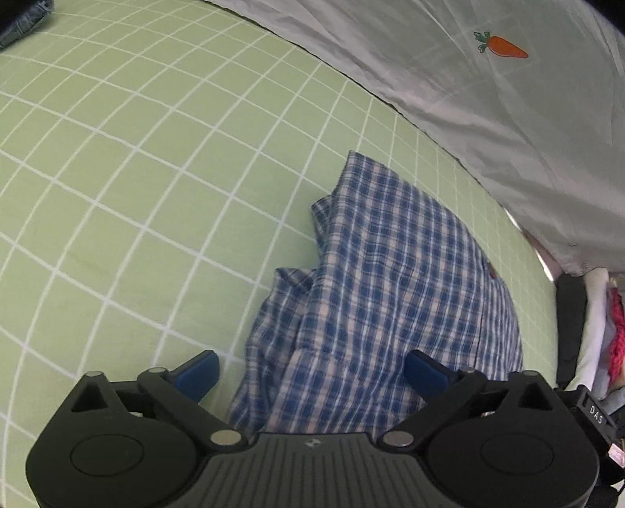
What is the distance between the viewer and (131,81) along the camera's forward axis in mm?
191

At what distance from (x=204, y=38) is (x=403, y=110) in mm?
282

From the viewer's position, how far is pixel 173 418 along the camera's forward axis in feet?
0.220

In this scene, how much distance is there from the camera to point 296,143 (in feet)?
0.865

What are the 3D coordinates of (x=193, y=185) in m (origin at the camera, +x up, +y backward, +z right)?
(0.071, -0.202, -0.089)

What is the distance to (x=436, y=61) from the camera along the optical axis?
0.263 metres

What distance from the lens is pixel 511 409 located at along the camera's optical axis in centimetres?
6.3

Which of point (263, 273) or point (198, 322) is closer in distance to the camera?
point (198, 322)

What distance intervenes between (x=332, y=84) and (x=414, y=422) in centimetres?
39.0

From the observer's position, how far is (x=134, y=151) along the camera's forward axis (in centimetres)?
18.3

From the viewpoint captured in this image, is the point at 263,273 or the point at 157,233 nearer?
the point at 157,233

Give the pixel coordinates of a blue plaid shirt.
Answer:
(393, 280)

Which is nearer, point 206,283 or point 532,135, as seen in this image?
point 206,283

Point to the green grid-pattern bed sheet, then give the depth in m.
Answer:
(137, 176), 0.181 m

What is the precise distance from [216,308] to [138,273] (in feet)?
0.191

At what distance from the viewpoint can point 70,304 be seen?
0.455 ft

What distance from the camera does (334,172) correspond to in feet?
0.904

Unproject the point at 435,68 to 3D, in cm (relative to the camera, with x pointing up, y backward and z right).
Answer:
(26.7, -27.3, 16.0)

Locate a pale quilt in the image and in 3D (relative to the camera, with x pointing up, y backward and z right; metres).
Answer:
(487,97), at (0.241, -0.276, 0.236)

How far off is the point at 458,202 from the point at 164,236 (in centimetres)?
39.5
